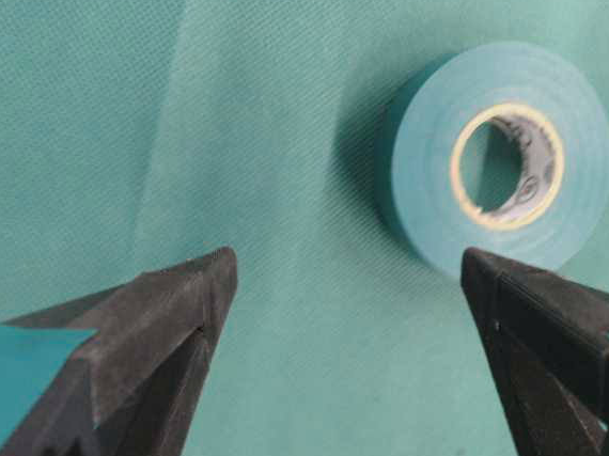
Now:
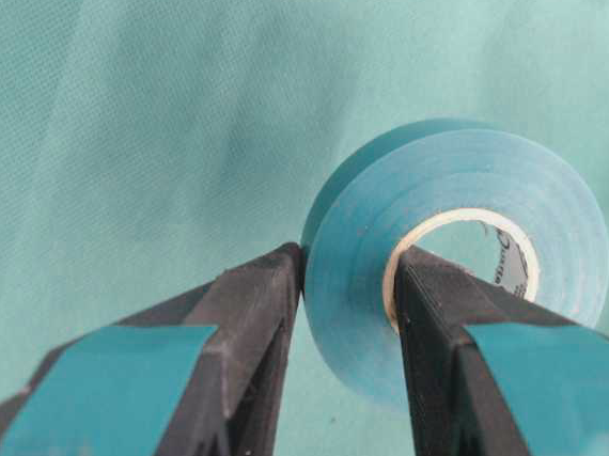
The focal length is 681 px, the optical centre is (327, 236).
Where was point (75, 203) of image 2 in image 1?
[186, 233]
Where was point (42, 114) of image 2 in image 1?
[148, 141]
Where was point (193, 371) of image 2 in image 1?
on the gripper
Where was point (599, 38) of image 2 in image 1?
out of view
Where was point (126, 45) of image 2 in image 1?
[229, 62]
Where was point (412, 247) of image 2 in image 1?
moved
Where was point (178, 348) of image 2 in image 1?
on the gripper
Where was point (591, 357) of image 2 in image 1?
on the gripper
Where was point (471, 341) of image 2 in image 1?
on the gripper
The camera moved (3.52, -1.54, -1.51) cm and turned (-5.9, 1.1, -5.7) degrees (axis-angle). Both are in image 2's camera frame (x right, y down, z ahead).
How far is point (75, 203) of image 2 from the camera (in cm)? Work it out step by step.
In image 1: (186, 233)
Lens distortion: small
Corrected for the turn = (186, 233) rotated by (5.9, -1.1, 5.7) degrees = (176, 148)
Parallax in x = 176 - 75 = 101 px
Pixels from centre = 176 - 327 = -151 px
Depth = (focal length × move right - pixels from centre × move ahead) / parallax = (681 × 3.52 - (-151) × (-1.51)) / 101 = (2397.12 - 228.01) / 101 = 2169.11 / 101 = 21.5 cm
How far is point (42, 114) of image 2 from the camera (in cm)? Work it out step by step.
In image 1: (148, 141)
Lens distortion: small
Corrected for the turn = (148, 141) rotated by (5.9, -1.1, 5.7) degrees = (144, 49)
Parallax in x = 144 - 42 = 102 px
Pixels from centre = 144 - 327 = -183 px
Depth = (focal length × move right - pixels from centre × move ahead) / parallax = (681 × 3.52 - (-183) × (-1.51)) / 102 = (2397.12 - 276.33) / 102 = 2120.79 / 102 = 20.8 cm
